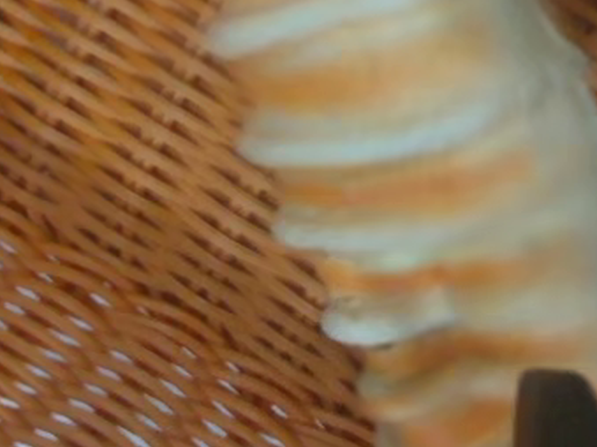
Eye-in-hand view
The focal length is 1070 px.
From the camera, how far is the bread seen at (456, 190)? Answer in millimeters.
182 millimeters.
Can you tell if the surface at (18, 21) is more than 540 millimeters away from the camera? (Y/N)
N.
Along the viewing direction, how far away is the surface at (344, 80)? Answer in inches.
7.3 inches.
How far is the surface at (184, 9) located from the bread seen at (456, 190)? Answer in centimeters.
8.1 centimeters.
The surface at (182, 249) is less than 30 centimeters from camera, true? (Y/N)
Y.
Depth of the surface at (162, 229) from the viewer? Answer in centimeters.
23.9 centimeters.
